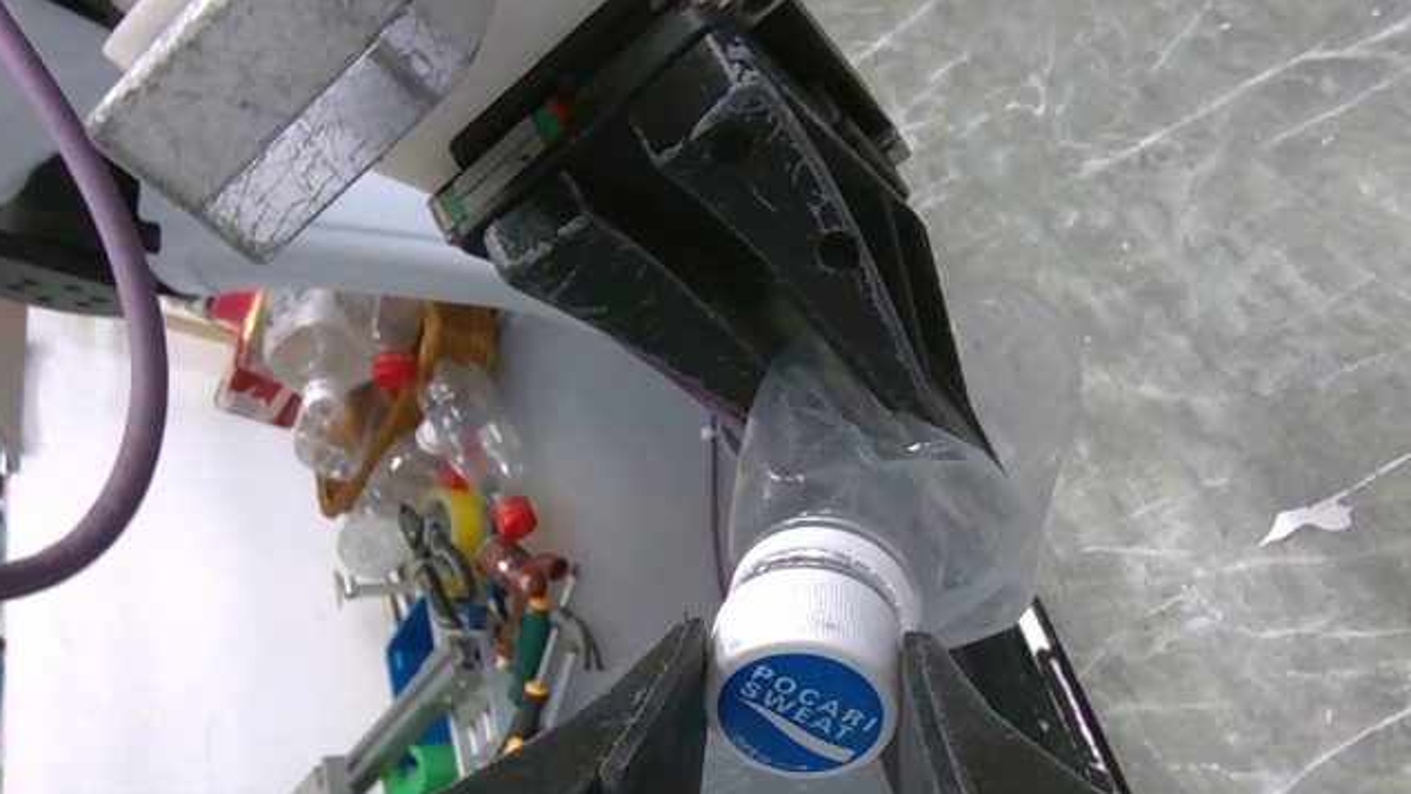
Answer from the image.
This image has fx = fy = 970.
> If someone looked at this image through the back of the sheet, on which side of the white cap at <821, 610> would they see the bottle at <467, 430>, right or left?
Right
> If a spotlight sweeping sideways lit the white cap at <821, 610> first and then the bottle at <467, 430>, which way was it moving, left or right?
Left
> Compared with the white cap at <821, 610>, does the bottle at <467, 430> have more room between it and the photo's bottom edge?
Yes
